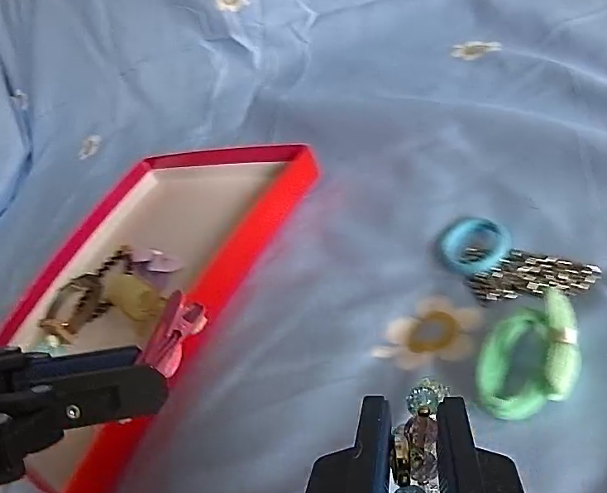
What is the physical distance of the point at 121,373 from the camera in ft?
0.576

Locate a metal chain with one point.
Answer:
(534, 275)

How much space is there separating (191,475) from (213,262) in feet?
0.419

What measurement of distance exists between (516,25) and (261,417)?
1.313 feet

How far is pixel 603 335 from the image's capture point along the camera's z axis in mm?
177

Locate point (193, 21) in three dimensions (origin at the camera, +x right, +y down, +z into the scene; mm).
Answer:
(-156, -295, 618)

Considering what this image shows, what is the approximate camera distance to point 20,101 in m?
0.862

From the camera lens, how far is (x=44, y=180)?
0.780 meters

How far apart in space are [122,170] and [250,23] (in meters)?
0.240

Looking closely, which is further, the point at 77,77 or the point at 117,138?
the point at 77,77

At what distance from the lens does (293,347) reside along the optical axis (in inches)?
10.05

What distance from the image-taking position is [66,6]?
2.353 feet

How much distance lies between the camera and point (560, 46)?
1.197 ft

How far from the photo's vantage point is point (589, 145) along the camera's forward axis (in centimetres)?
25.0

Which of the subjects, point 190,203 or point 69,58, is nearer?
point 190,203

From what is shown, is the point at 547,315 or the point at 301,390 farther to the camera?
the point at 301,390

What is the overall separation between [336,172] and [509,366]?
0.229 meters

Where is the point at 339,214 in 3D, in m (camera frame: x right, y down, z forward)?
(0.023, -0.021, 0.333)

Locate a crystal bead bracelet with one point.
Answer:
(418, 457)
